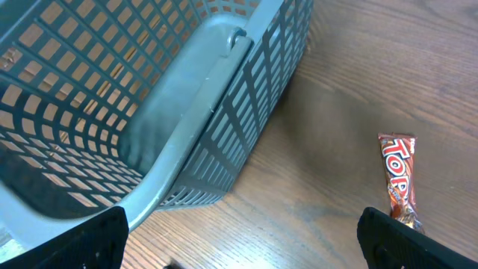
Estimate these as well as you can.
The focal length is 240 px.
what sideways move puts the gripper in line with the grey basket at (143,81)? 17.9 cm to the left
If the end effector travels 30 cm straight along where it's pointed, does it stop short of the grey basket? yep
